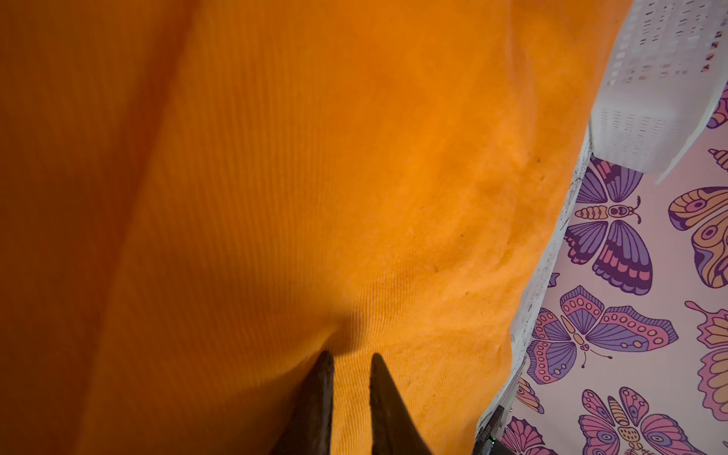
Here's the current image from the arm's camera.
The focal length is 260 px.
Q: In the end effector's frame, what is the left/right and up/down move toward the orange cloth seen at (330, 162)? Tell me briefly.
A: You'd go 6 mm left and 72 mm up.
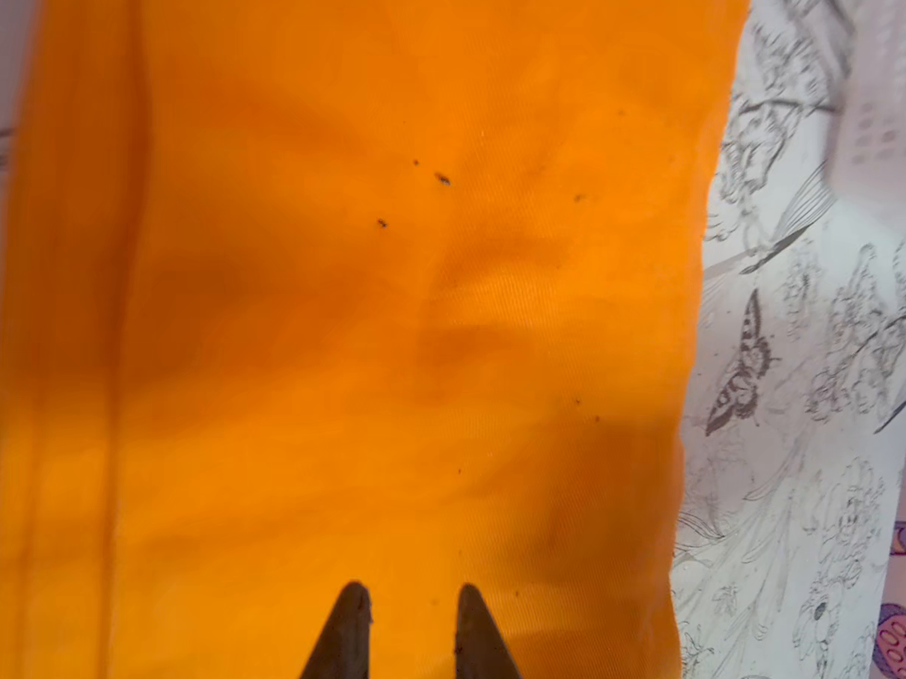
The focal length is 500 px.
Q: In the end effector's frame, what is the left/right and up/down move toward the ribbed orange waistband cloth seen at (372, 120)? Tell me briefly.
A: You'd go 12 mm left and 73 mm up.
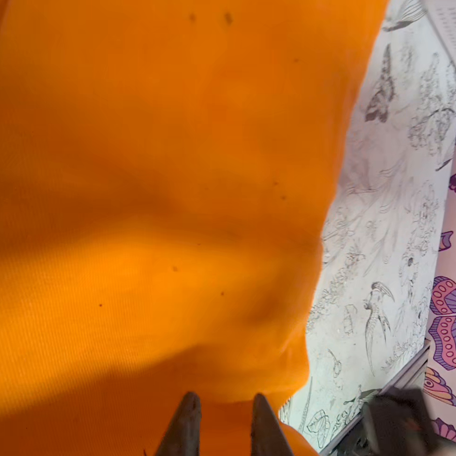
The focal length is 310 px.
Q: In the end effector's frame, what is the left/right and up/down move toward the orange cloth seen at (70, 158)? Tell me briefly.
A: You'd go 62 mm left and 57 mm up.
